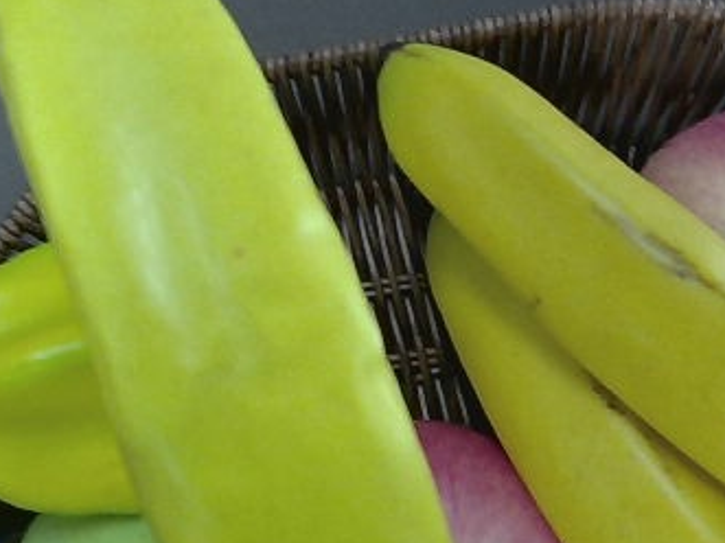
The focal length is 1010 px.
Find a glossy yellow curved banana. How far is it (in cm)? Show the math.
Location: (248, 388)
Edges: (84, 324), (338, 234)
Size in pixels = √((338 - 84)² + (324 - 234)²) = 269 px
Physical size ≈ 3.9 cm
Depth = focal length × physical size / size in pixels = 1010 × 3.9 / 269 = 14.6 cm
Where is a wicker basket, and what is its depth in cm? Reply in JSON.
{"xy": [638, 68], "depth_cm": 29.3}
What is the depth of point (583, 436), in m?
0.232
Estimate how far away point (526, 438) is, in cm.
24.4
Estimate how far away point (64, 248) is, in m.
0.150
